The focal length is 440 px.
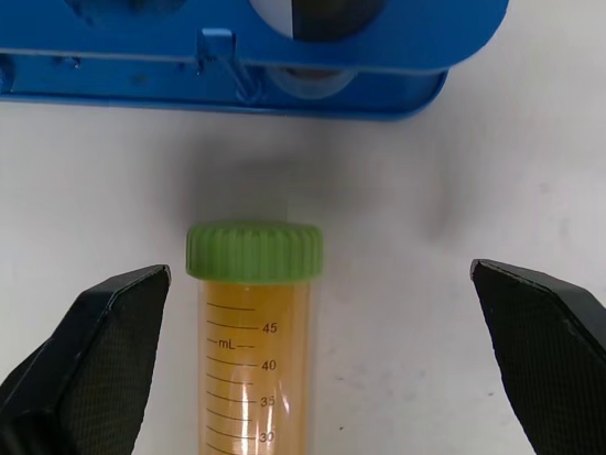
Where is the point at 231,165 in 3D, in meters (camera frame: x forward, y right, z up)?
(0.129, -0.021, 0.018)

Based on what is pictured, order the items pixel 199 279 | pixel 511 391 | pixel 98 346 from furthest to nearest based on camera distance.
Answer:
1. pixel 199 279
2. pixel 511 391
3. pixel 98 346

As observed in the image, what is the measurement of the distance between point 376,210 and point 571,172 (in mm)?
57

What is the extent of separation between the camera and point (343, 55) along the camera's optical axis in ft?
0.26

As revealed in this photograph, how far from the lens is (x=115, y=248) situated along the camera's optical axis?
131mm

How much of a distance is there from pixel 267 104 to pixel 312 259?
0.04 m

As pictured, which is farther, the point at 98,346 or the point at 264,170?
the point at 264,170

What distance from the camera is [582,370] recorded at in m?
0.07

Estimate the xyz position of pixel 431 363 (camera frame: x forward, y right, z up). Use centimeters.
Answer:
(12.9, 3.8, -4.0)

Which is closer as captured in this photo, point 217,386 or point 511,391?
point 511,391

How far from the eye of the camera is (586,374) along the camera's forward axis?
66mm

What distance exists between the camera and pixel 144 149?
12.9 centimetres

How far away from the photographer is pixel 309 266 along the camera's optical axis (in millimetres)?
110

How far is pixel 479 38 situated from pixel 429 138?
4.9cm

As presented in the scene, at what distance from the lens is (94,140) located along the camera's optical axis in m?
0.13

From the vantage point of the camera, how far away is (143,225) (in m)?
0.13

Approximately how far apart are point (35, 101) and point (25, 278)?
0.180 feet

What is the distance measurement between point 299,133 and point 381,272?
0.152ft

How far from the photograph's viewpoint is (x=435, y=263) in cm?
12.6

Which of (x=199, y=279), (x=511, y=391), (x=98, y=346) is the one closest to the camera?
(x=98, y=346)

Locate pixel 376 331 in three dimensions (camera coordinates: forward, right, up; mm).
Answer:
(128, 21, -30)

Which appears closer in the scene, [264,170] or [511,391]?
[511,391]

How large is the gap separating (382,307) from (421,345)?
16mm
